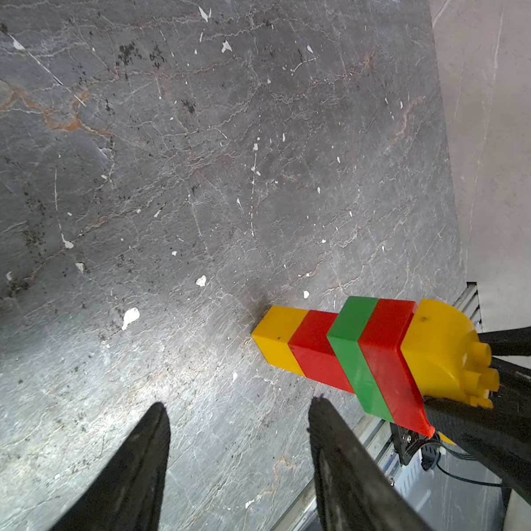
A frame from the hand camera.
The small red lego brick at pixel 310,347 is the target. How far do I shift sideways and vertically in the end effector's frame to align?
right 4.4 cm, down 4.6 cm
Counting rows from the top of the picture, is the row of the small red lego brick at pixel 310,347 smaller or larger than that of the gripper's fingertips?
smaller
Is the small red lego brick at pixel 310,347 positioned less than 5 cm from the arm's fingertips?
no
